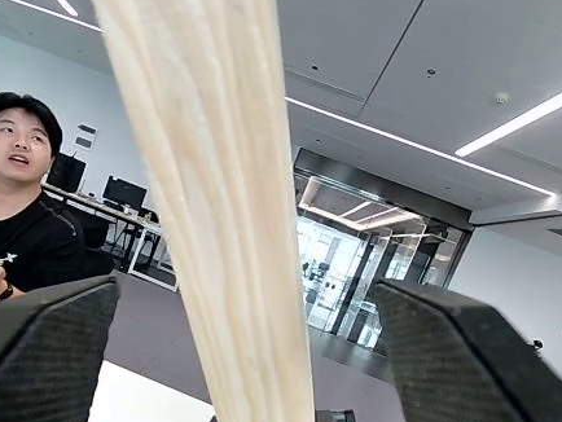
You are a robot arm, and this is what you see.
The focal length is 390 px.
<question>Distance of the spot at pixel column 444, row 311 from the lens (centimeters)? No need to be exact.</question>
<answer>7</answer>
<question>Where along the depth axis is the spot at pixel column 284, row 246, counting from the camera (centimeters)? No need to be exact.</question>
<answer>9</answer>
<question>Let me know the depth of the spot at pixel column 56, row 378. Give it in centimeters. No need to be exact.</question>
<answer>6</answer>
<question>Estimate the true distance between the spot at pixel column 444, row 311 and the spot at pixel column 56, row 378. Give it in centimeters. No need to be exact.</question>
<answer>7</answer>
<question>For this image, determine the depth of the spot at pixel column 192, row 22. Give it in centimeters. No need to be exact.</question>
<answer>7</answer>
